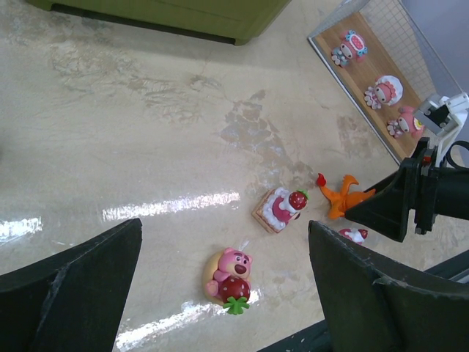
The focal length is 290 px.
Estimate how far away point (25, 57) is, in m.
0.297
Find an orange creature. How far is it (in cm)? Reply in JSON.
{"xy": [342, 201], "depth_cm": 41.3}
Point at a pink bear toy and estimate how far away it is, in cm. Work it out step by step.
Location: (406, 124)
Opposite edges: (405, 132), (406, 107)
Apparent span = √((406 − 405)² + (132 − 107)²) = 25 px
Physical span ≈ 4.5 cm
Depth = focal length × physical span ÷ apparent span = 290 × 4.5 ÷ 25 = 52.2 cm
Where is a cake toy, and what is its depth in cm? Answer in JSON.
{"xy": [282, 204], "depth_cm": 33.4}
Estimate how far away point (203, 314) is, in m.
0.311
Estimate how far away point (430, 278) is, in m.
0.075
